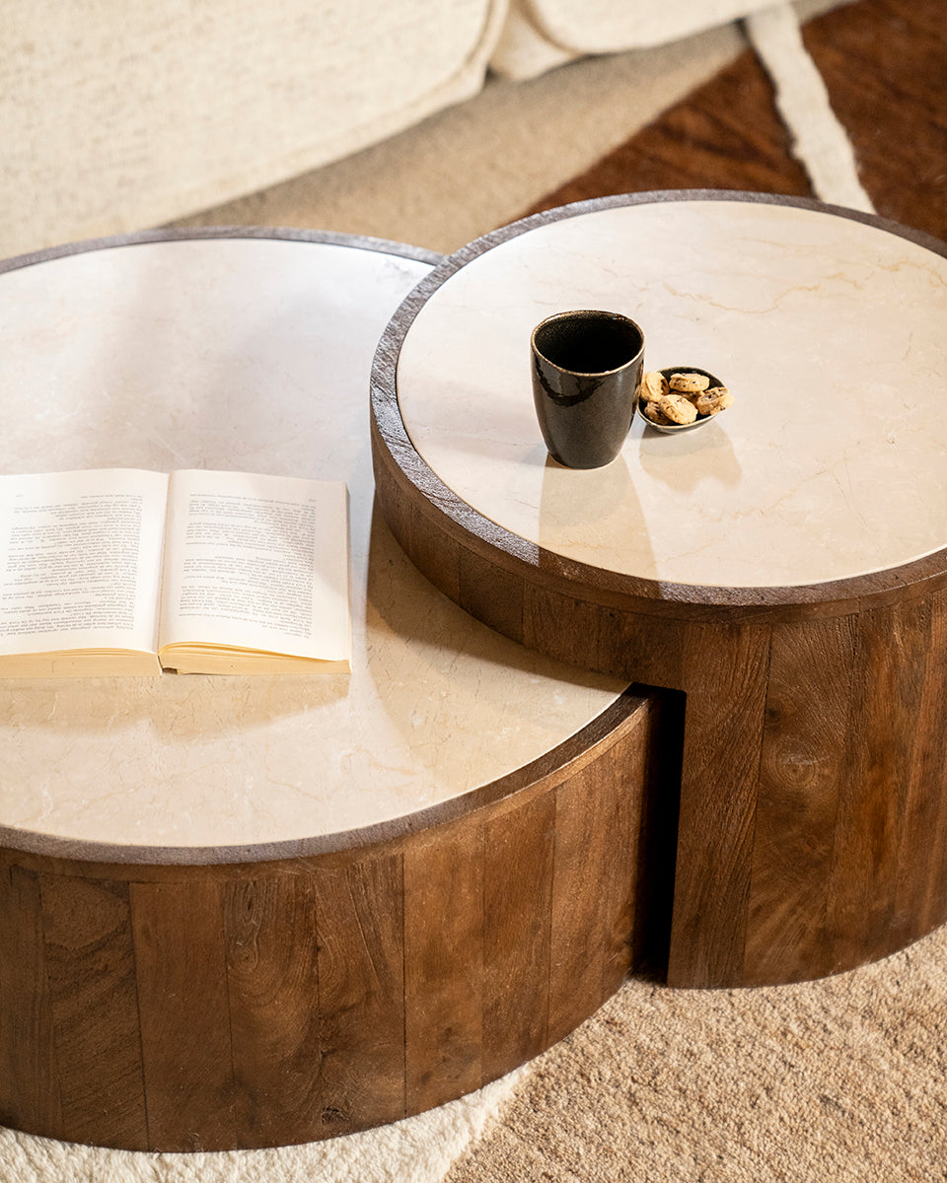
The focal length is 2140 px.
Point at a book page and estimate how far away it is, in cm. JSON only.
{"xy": [256, 563], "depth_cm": 153.3}
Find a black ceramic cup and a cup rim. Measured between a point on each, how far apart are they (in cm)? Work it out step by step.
Black ceramic cup: pixel (586, 383), depth ≈ 145.3 cm
Cup rim: pixel (587, 313), depth ≈ 151.2 cm
Difference in the image plane ≈ 5.5 cm
Depth difference = 151.2 - 145.3 = 5.9 cm
Total distance = √(difference in the image plane² + depth difference²) = √(5.5² + 5.9²) = 8.1 cm
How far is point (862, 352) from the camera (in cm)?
161.5
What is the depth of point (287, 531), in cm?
156.7
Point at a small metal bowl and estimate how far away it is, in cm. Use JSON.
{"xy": [698, 419], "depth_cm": 153.6}
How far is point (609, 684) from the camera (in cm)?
148.0
